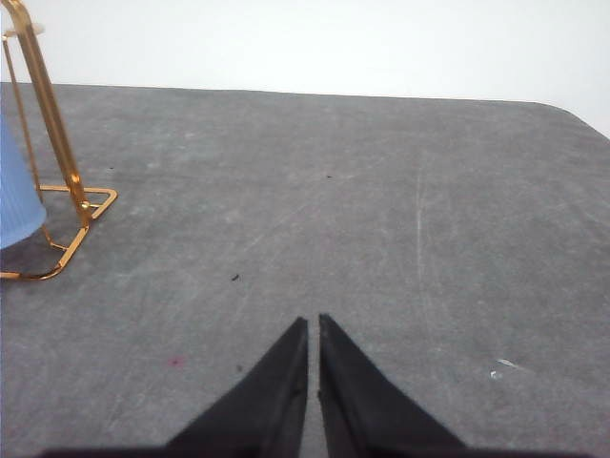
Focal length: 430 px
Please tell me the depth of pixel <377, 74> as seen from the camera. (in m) 0.66 m
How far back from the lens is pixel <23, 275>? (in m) 0.30 m
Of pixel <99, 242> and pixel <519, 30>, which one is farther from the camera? pixel <519, 30>
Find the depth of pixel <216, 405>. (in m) 0.08 m
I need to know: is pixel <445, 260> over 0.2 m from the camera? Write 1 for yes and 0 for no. 1
